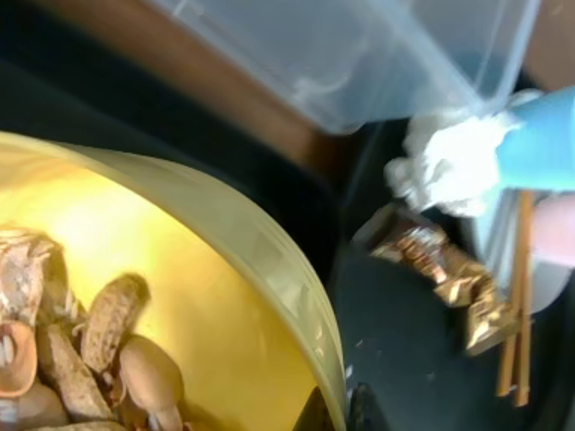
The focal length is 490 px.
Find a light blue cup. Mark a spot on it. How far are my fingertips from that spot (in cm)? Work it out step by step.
Where the fingertips would meet: pixel (343, 409), depth ≈ 9.5 cm
Light blue cup: pixel (559, 154), depth ≈ 32.0 cm
Forward = object depth - fingertip depth = 32.0 - 9.5 = 22.5 cm
Right of the fingertips ≈ 14.0 cm
Down from the fingertips ≈ -8.8 cm
Distance = sqrt(forward^2 + right^2 + down^2) = sqrt(22.5^2 + 14.0^2 + (-8.8)^2) = 27.9 cm
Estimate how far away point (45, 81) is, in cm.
19.0
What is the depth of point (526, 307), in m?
0.391
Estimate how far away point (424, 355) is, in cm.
34.4
